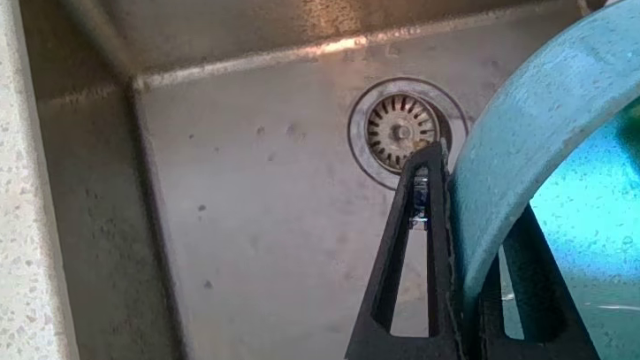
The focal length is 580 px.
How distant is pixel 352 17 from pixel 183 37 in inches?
5.88

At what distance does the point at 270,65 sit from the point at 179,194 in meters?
0.147

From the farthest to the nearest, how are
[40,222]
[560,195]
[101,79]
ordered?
[101,79]
[40,222]
[560,195]

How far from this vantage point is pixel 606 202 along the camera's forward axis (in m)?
0.151

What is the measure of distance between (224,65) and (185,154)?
0.091 metres

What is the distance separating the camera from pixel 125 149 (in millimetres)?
485

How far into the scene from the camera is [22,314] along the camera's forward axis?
0.940 feet

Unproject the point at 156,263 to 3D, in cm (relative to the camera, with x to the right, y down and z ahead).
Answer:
(-13.0, 6.8, 48.7)

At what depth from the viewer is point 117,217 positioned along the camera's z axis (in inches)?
16.20

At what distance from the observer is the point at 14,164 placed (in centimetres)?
30.2

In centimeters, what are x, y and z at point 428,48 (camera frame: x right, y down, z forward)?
(10.9, -13.2, 56.8)

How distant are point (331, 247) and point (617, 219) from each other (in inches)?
14.74

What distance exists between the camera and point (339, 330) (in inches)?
19.51

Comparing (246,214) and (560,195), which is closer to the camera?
(560,195)

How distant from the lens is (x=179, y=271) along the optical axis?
0.511 metres

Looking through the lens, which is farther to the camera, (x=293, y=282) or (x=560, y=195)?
(x=293, y=282)

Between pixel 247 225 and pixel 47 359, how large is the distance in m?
0.251

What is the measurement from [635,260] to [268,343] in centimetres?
38.1

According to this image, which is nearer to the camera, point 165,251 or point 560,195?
point 560,195

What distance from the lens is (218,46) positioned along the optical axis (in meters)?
0.528

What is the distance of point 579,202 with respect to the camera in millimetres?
152

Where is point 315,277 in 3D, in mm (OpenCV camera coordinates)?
(-3, 85, 509)

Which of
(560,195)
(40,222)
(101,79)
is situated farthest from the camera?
(101,79)
